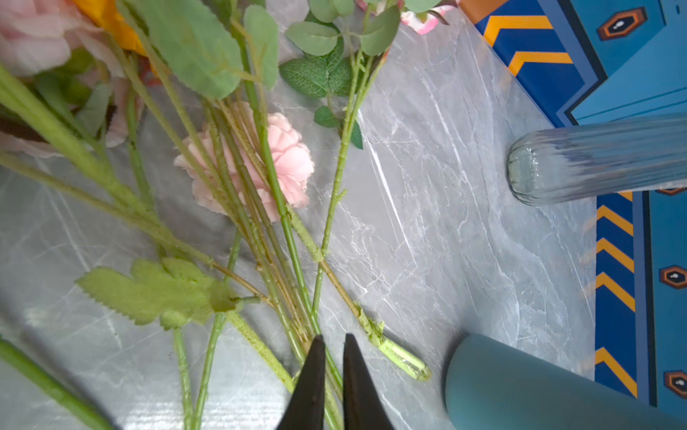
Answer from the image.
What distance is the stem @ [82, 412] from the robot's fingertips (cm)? 13.3 centimeters
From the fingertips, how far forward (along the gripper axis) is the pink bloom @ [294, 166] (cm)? 8.3 centimeters
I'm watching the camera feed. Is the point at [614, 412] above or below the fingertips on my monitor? below
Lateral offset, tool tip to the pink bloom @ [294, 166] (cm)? left: 2.3 centimeters
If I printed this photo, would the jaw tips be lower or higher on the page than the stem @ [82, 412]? higher
